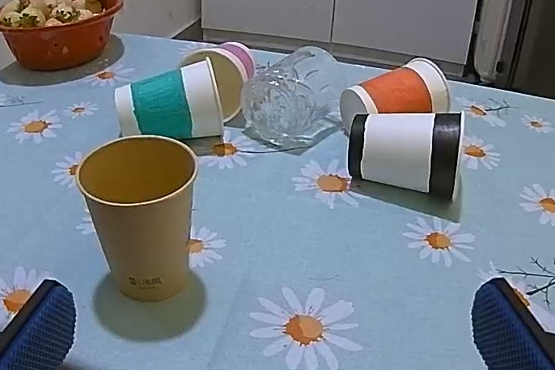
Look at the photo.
[request] Does the tan paper cup near (134, 183) have a width below 10cm?
a: No b: Yes
[reply] b: Yes
[request] in the picture, is the tan paper cup near (134, 183) down or up relative to the teal-banded cup near (179, 103)?
a: up b: down
[reply] b: down
